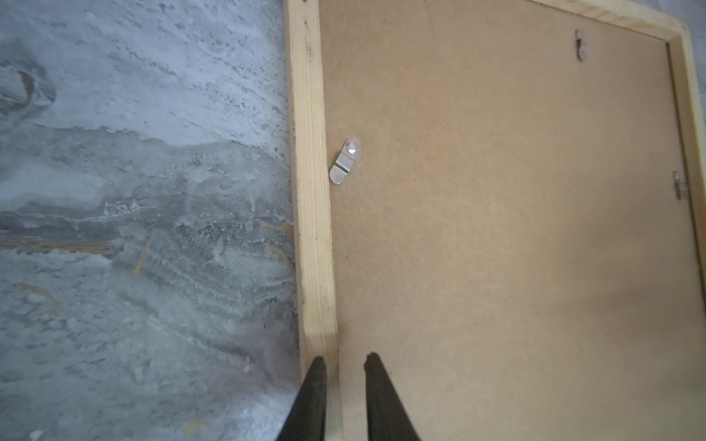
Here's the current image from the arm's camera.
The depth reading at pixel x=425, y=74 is 138 millimetres.
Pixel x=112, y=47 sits 105 millimetres from the camera.
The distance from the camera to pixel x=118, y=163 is 103 millimetres.
